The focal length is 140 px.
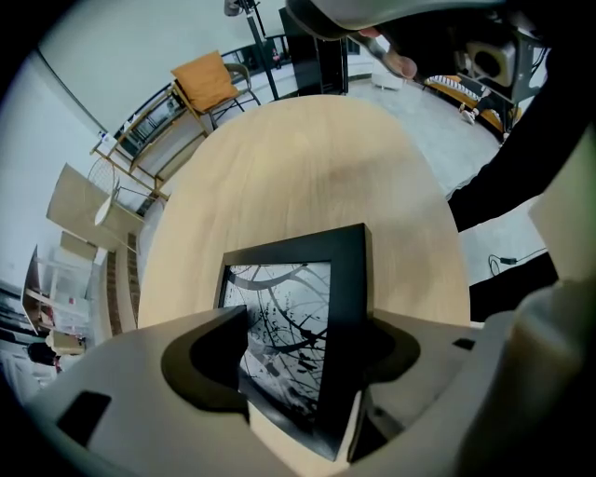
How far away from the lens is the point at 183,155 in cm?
59.8
